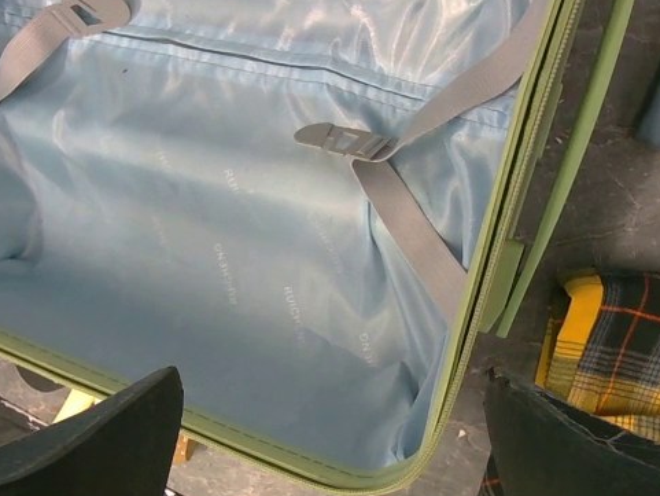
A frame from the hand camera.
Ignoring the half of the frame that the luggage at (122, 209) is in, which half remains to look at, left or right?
Right

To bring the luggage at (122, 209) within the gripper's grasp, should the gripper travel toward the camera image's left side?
Yes

